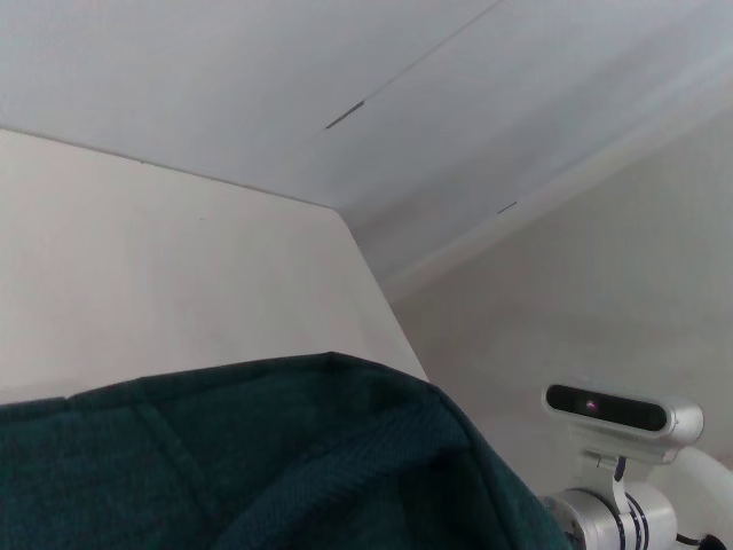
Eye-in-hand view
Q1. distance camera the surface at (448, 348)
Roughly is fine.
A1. about 1573 mm

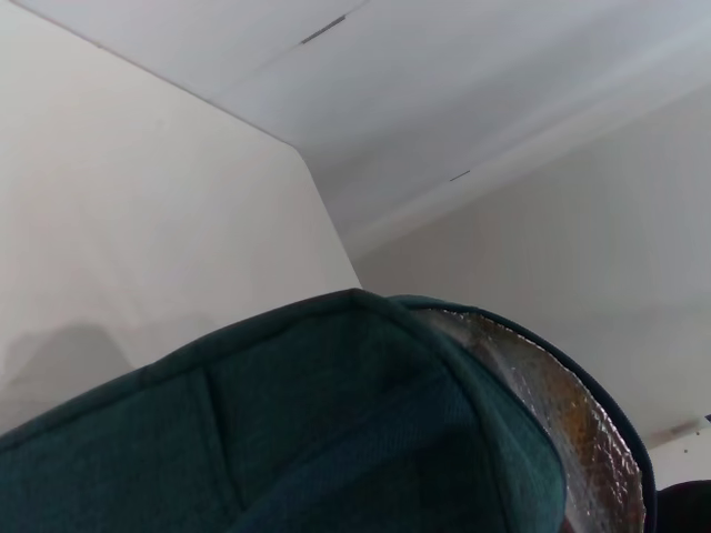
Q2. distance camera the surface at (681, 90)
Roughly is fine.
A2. about 1324 mm

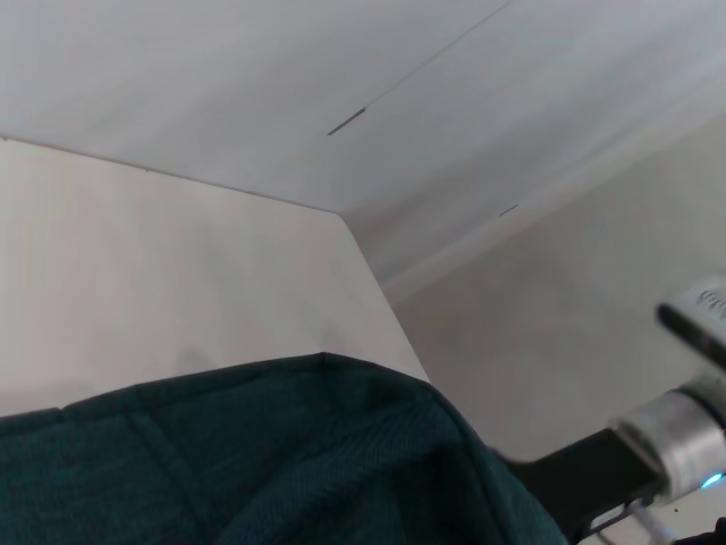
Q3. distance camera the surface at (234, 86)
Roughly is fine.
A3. about 493 mm

